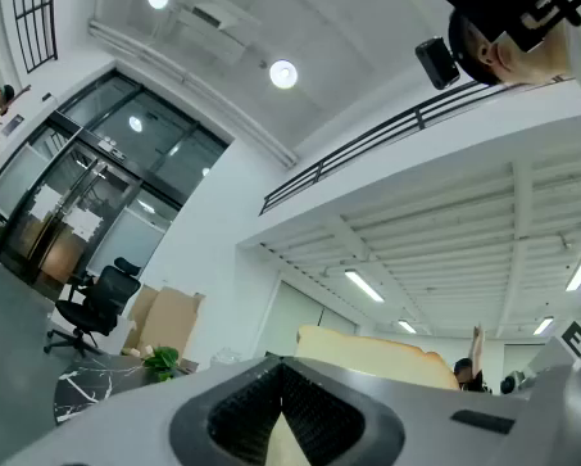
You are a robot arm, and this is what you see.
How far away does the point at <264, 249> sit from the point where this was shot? approx. 3.98 metres
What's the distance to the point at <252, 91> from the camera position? approx. 3.80 metres
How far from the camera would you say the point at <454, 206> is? approx. 1.69 metres
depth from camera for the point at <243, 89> approx. 3.78 metres
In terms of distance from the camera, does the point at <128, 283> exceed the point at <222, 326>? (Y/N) N
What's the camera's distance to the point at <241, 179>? approx. 4.05 metres
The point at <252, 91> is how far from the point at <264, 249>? approx. 3.47 metres
